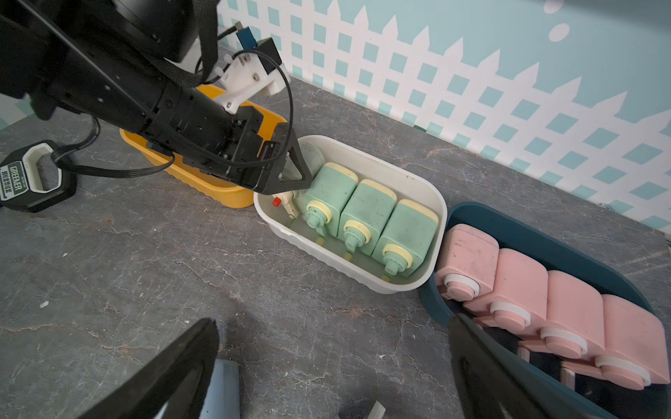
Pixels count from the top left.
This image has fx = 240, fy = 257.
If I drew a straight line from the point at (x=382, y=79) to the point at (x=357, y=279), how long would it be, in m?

0.411

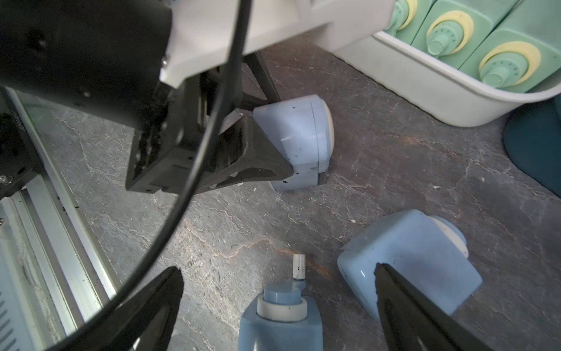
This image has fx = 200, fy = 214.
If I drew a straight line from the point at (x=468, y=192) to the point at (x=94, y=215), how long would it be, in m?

0.425

